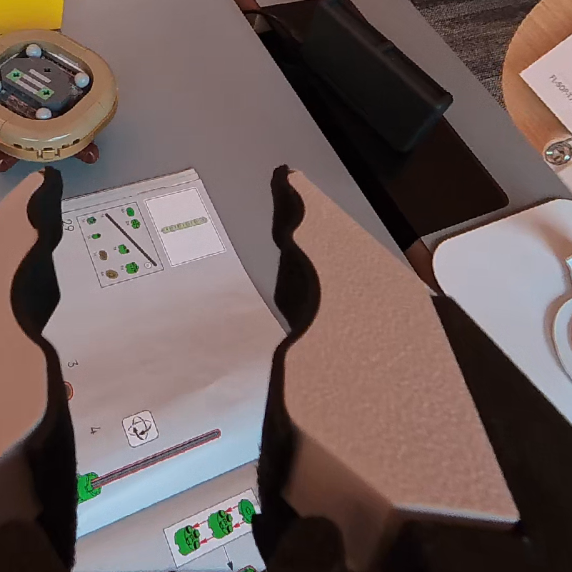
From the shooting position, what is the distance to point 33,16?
1.300 ft

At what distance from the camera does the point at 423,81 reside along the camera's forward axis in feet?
1.41

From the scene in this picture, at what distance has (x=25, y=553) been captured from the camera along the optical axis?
57 millimetres

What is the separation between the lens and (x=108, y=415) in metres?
0.30

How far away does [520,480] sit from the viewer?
0.07 metres

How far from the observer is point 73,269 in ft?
1.13

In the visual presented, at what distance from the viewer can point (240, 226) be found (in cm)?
39.8

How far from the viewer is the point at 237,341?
1.148 feet
